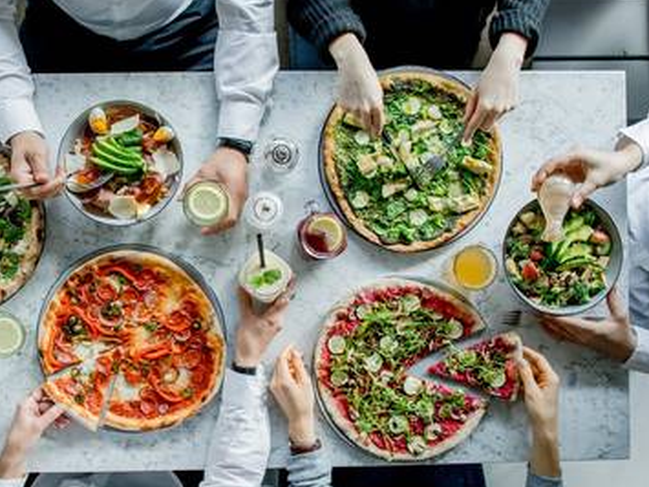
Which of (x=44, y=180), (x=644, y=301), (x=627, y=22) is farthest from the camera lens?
(x=627, y=22)

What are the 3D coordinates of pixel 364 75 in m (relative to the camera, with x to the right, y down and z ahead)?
(0.08, -0.36, 1.71)

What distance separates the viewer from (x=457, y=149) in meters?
1.78

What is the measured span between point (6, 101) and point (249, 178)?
55 centimetres

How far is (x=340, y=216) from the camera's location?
1734mm

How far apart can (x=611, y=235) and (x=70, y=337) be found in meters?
1.19

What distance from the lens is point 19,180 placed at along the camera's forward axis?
1580 millimetres

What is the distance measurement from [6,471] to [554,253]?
4.12ft

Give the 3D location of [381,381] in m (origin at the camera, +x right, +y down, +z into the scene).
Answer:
(0.12, 0.30, 1.72)

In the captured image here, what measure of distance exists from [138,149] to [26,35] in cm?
59

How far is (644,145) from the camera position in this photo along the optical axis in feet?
5.85

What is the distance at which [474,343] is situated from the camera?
69.8 inches

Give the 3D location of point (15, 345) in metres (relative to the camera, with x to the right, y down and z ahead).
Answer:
(-0.66, 0.22, 1.61)

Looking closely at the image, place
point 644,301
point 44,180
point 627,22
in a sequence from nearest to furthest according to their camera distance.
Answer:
point 44,180 → point 644,301 → point 627,22

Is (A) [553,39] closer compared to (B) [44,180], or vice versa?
(B) [44,180]

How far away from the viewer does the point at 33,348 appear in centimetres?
163

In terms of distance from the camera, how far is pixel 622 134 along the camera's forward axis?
1.81 metres

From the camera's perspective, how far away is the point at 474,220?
1766 millimetres

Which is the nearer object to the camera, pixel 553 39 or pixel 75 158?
pixel 75 158

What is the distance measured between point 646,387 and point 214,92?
5.15 ft

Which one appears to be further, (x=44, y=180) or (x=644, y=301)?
(x=644, y=301)

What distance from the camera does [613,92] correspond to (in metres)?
1.86

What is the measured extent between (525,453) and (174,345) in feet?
2.64
